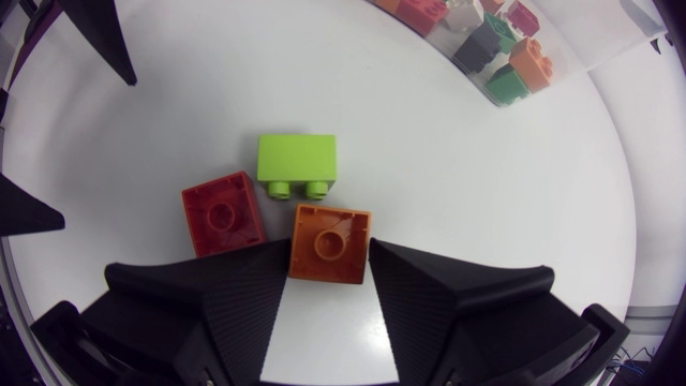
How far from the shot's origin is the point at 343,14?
15.4 centimetres

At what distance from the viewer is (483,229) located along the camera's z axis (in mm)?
133

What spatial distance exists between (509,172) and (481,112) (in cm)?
4.9

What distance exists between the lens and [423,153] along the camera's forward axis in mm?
137

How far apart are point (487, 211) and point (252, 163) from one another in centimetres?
14.6

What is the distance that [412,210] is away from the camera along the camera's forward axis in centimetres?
12.9

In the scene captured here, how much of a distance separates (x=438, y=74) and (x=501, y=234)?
0.395 feet

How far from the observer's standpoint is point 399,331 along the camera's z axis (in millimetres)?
77

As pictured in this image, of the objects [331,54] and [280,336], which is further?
[331,54]

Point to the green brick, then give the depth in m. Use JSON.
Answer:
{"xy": [297, 161], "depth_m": 0.094}

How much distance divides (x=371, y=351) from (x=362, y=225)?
0.073 m

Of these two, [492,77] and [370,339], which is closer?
[370,339]

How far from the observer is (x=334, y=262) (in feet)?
0.389

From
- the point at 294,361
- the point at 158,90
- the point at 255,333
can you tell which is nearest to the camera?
the point at 255,333

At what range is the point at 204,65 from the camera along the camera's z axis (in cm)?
13.2

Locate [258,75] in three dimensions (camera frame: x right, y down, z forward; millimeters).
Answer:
(-45, -64, 134)

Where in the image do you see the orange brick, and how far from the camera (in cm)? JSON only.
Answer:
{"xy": [329, 243], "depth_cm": 12.0}

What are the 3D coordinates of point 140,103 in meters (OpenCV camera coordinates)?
(-0.130, -0.052, 0.121)

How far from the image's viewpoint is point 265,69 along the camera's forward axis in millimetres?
136
